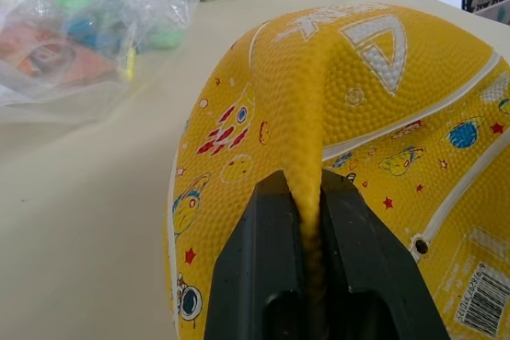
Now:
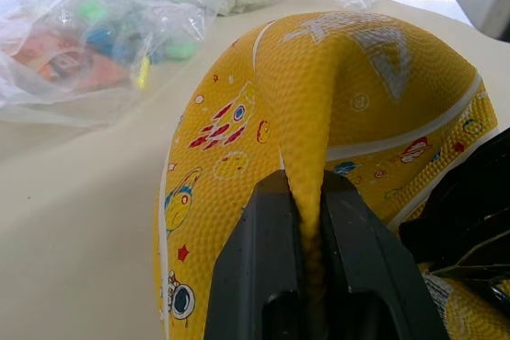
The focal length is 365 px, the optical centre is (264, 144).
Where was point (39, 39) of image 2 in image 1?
[14, 31]
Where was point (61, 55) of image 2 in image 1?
[40, 48]
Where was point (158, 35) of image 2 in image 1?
[142, 24]
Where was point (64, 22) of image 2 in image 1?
[41, 13]
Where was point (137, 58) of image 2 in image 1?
[123, 49]
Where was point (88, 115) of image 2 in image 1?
[77, 111]
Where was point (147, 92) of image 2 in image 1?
[136, 84]
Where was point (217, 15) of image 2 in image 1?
[200, 0]
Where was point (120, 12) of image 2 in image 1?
[100, 0]
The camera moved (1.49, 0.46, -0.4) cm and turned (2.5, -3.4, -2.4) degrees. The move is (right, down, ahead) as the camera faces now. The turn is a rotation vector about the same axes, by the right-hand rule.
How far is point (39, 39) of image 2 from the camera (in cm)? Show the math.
Match in image 1: (14, 31)
Lens distortion: small
With the camera's turn undone = (14, 31) rotated by (-2.5, 3.4, 2.4) degrees = (52, 43)
Shift in x = 52 − 39 = 13 px
Pixels from centre = 52 − 264 = -212 px
Depth = (focal length × move right − pixels from centre × move ahead) / shift = (365 × 1.49 − (-212) × (-0.4)) / 13 = (543.85 − 84.8) / 13 = 459.05 / 13 = 35.3 cm
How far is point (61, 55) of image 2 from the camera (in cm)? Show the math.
Match in image 1: (40, 48)
Lens distortion: small
With the camera's turn undone = (40, 48) rotated by (-2.5, 3.4, 2.4) degrees = (75, 59)
Shift in x = 75 − 61 = 14 px
Pixels from centre = 75 − 264 = -189 px
Depth = (focal length × move right − pixels from centre × move ahead) / shift = (365 × 1.49 − (-189) × (-0.4)) / 14 = (543.85 − 75.6) / 14 = 468.25 / 14 = 33.4 cm
